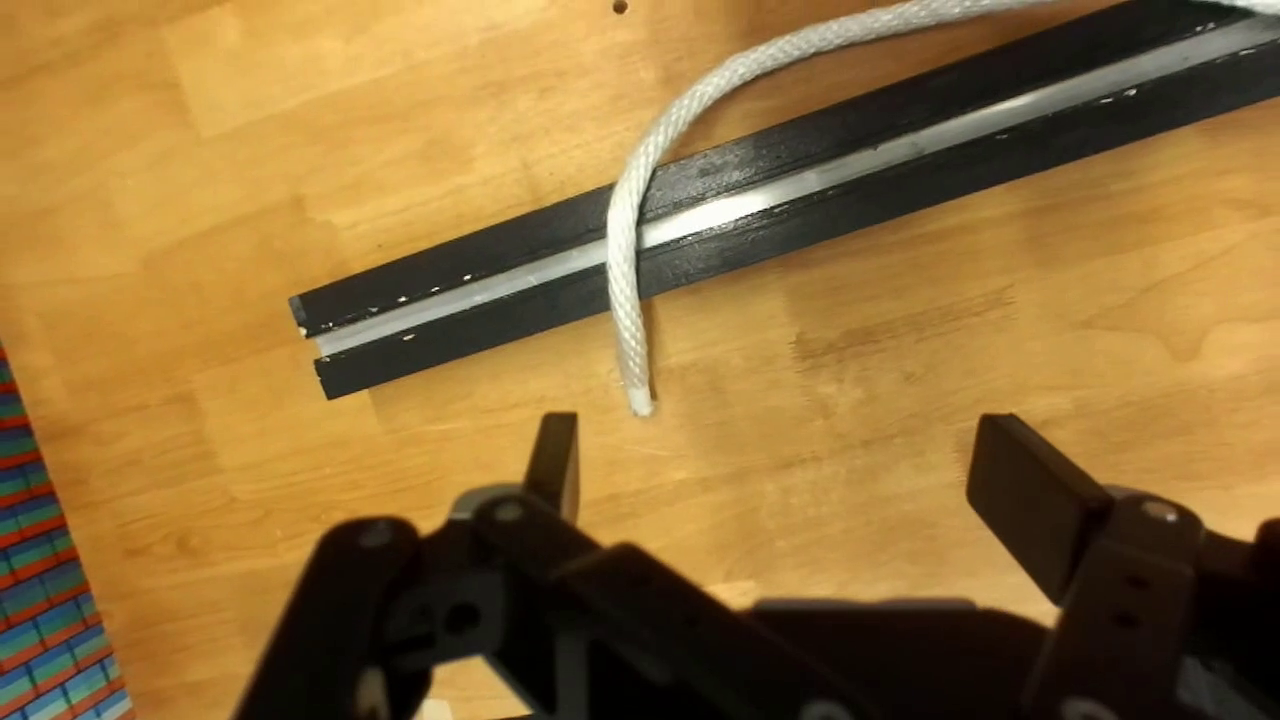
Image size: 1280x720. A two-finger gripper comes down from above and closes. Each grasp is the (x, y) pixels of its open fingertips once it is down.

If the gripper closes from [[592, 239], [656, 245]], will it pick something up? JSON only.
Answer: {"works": true}

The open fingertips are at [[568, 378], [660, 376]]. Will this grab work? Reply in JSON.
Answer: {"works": false, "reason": "misses"}

